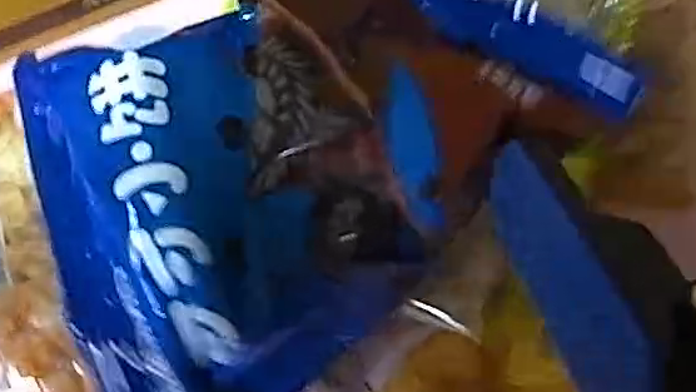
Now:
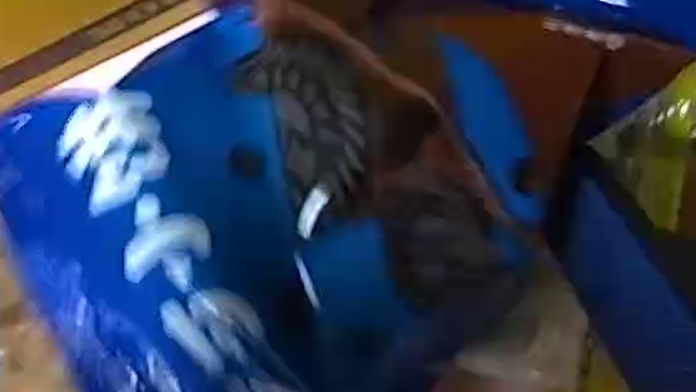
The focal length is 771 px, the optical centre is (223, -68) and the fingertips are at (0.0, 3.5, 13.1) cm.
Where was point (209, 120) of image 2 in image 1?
[211, 92]
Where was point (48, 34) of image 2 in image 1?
[47, 1]
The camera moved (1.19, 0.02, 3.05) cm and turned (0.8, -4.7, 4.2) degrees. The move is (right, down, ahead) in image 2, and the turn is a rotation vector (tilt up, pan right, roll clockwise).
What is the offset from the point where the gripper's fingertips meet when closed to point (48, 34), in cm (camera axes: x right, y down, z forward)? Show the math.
Match in image 1: (47, 1)
Lens distortion: small
With the camera's turn undone = (47, 1) rotated by (-0.8, 4.7, -4.2) degrees = (118, 21)
Disparity in x = 118 − 48 = 70 px
Pixels from centre = 118 − 223 = -105 px
Depth = (focal length × move right − pixels from centre × move ahead) ÷ disparity = (771 × 1.19 − (-105) × 3.05) ÷ 70 = (917.49 − (-320.25)) ÷ 70 = 1237.74 ÷ 70 = 17.7 cm
Right of the camera = (x − centre x) × depth ÷ focal length = (48 − 223) × 17.7 ÷ 771 = -4.0 cm
Down from the camera = (y − centre y) × depth ÷ focal length = (34 − (-68)) × 17.7 ÷ 771 = 2.3 cm
From the fingertips = (right, down, depth) − fingertips = (-4.0, 2.3, 17.7) − (0.0, 3.5, 13.1) = (-4.0, -1.2, 4.6) cm
Between the fingers? no
